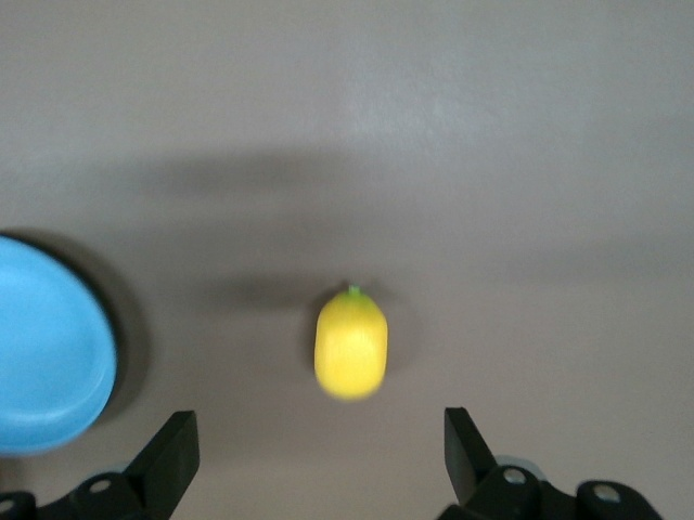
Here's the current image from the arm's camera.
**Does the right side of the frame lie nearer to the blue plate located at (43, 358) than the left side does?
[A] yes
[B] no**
[B] no

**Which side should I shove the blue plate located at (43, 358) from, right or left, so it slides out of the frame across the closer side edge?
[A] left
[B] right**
[B] right

